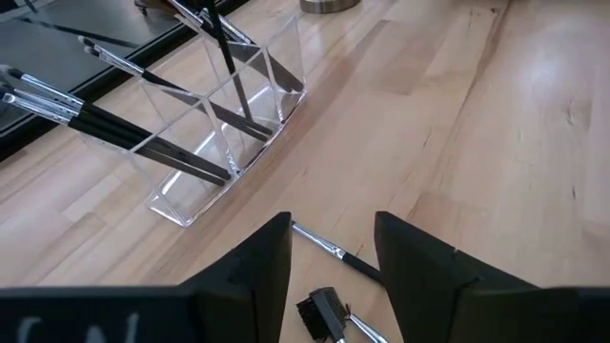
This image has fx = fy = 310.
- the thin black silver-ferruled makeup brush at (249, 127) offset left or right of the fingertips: left: 6 cm
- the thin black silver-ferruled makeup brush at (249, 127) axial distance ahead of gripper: 17 cm
